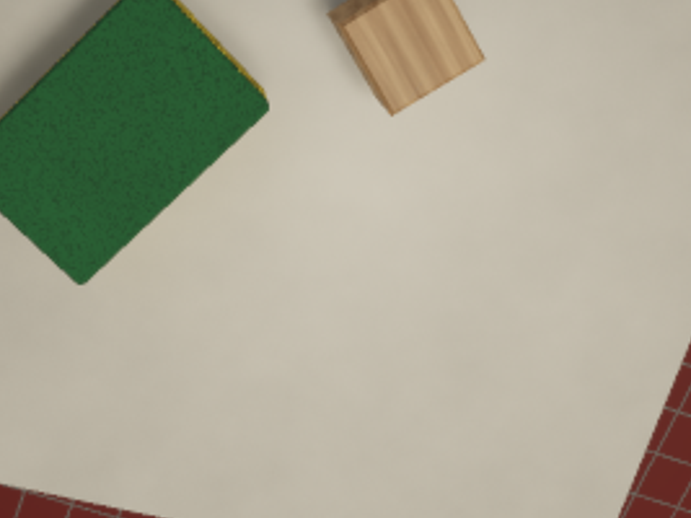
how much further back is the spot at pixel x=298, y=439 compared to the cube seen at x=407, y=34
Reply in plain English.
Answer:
Approximately 7.9 cm.
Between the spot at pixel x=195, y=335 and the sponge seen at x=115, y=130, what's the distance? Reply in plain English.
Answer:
~9.1 cm
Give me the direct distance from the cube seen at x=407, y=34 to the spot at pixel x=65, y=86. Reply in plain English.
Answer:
Just about 10.9 cm.
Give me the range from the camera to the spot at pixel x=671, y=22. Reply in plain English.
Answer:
39.0 cm or so.
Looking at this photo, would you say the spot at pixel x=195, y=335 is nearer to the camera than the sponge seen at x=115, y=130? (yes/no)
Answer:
no
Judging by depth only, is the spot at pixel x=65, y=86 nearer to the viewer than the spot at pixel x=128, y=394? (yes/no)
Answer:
yes
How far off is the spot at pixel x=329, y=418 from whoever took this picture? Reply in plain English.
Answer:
42.2 cm, roughly.
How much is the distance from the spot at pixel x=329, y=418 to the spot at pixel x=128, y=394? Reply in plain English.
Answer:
Best guess: 7.7 cm.
